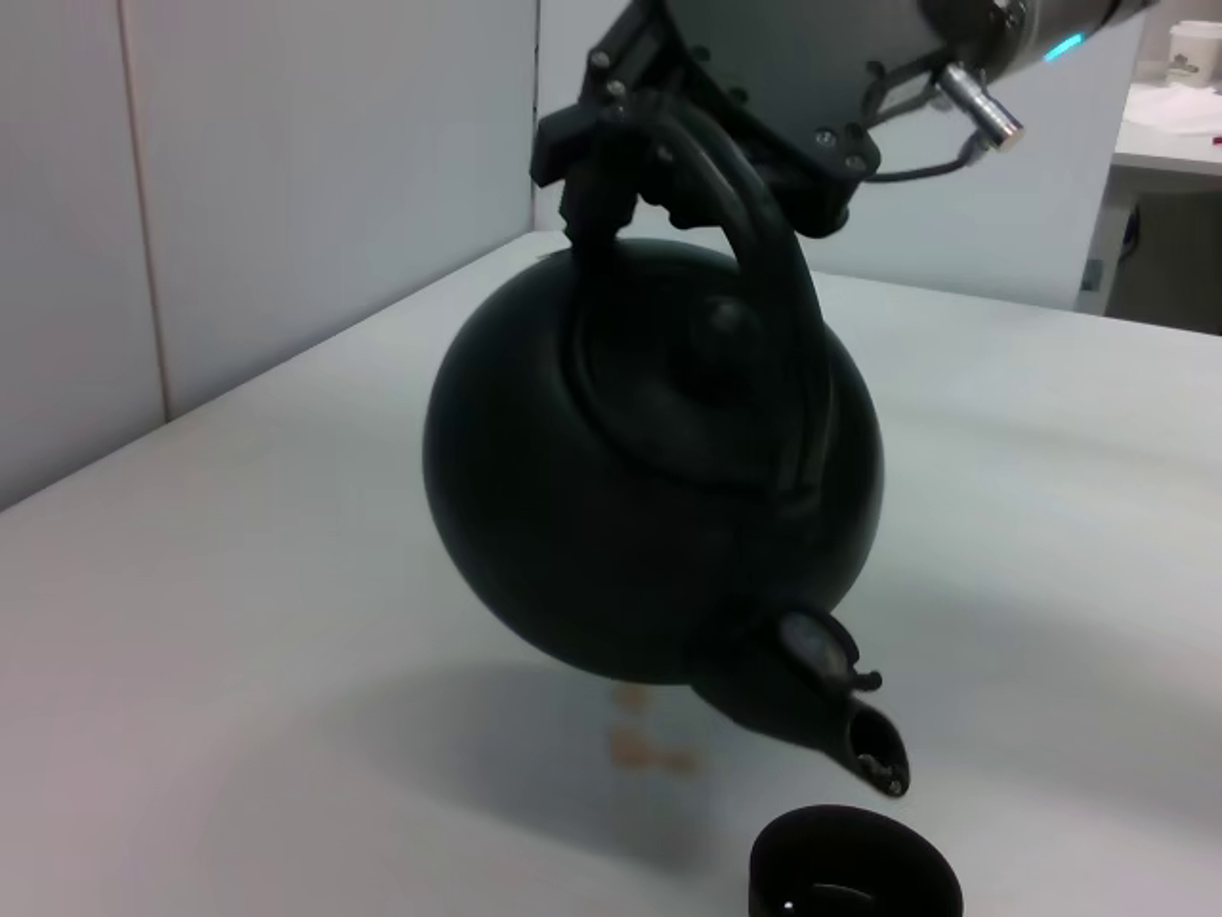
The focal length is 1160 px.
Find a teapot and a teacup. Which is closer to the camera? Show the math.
Teapot: pixel (631, 497), depth: about 26.9 cm
Teacup: pixel (854, 885), depth: about 30.8 cm
Compare the depths: 26.9 < 30.8
Closer to the camera: teapot
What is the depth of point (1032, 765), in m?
0.371
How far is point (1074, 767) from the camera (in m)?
0.371
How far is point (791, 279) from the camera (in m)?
0.256
